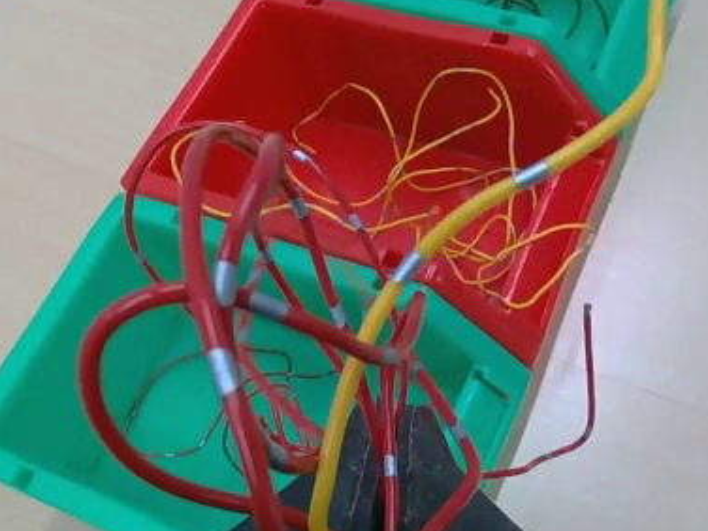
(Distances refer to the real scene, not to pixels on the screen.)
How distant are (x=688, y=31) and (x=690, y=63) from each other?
23mm

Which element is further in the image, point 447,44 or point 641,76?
point 641,76

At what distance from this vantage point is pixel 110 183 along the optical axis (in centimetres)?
42.4

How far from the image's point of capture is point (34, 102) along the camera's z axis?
467mm

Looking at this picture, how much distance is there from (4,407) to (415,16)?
0.229m

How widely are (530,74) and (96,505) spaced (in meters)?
0.236

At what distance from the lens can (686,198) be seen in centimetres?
34.5

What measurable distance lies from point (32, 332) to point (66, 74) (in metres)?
0.237

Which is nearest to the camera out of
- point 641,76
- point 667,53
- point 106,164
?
point 641,76

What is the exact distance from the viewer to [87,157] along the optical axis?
43.7 cm

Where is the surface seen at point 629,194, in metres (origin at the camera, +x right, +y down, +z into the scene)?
(0.134, -0.034, 0.352)

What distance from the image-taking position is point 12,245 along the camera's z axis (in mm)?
416

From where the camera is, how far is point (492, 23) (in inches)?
12.46

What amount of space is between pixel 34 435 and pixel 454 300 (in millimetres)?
171

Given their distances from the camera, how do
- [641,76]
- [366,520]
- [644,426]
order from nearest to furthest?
1. [366,520]
2. [644,426]
3. [641,76]

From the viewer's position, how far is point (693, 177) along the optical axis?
1.147 ft

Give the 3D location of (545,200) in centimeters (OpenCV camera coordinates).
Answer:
(8.1, -2.7, 30.9)

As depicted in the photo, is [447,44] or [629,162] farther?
[629,162]

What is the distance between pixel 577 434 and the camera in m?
0.301

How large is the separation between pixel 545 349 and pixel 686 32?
20.1 centimetres

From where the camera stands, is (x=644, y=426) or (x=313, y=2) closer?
(x=644, y=426)

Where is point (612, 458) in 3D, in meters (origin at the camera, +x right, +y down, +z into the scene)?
(0.108, 0.080, 0.293)

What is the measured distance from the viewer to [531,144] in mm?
345
